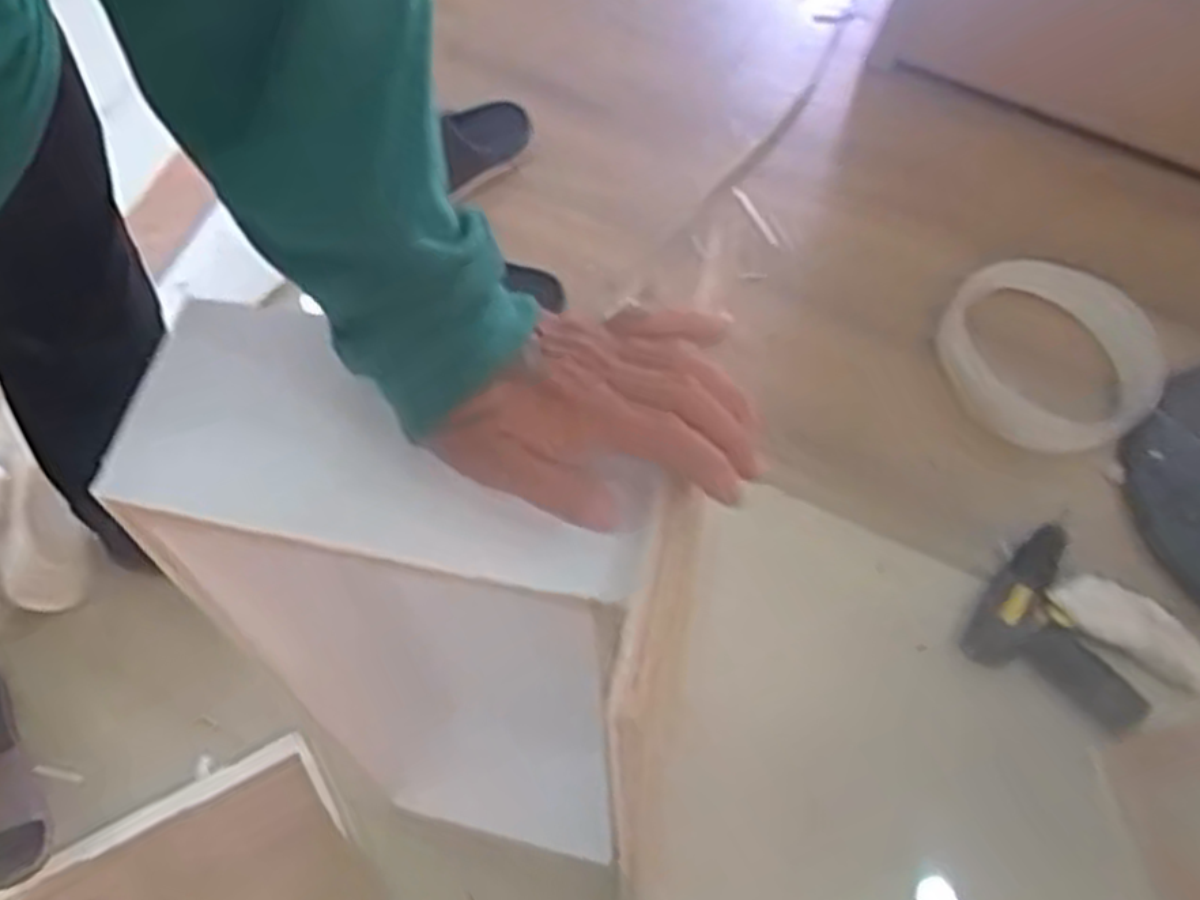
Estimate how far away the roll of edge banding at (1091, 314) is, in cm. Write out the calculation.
Edges: (936, 357), (1166, 357)
True size ≈ 28.4 cm
Apparent size = 1166 - 936 = 230 px
Focal length ≈ 1060 px
Distance from the camera = focal length × true size / apparent size = 1060 × 28.4 / 230 = 130.9 cm
